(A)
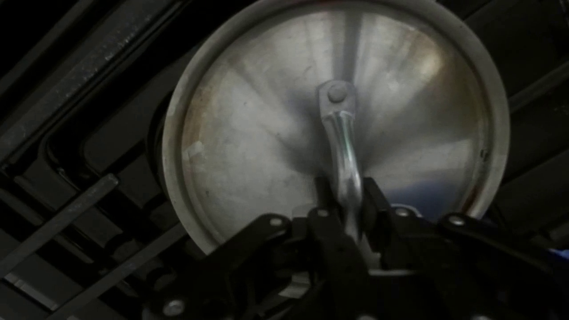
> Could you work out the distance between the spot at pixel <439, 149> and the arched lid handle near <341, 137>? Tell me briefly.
They're about 57mm apart.
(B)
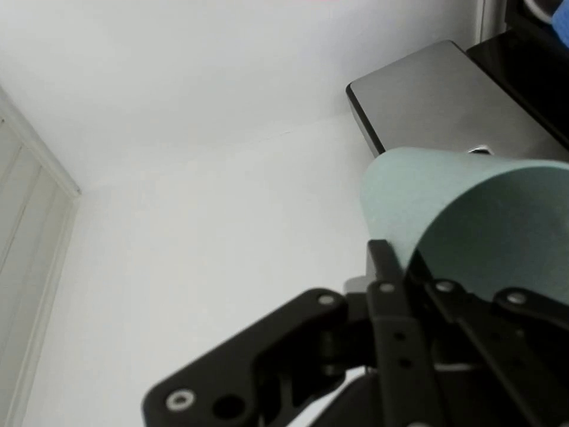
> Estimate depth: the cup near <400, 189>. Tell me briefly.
Close to 178mm.
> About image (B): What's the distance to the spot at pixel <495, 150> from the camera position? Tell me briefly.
It's about 450mm away.
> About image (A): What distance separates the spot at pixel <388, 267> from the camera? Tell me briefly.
The spot at pixel <388, 267> sits about 125mm away.
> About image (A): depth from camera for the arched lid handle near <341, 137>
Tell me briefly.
Maybe 158mm.
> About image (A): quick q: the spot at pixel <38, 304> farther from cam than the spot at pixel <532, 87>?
Yep.
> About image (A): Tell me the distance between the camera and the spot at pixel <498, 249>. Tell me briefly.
Depth: 104mm.
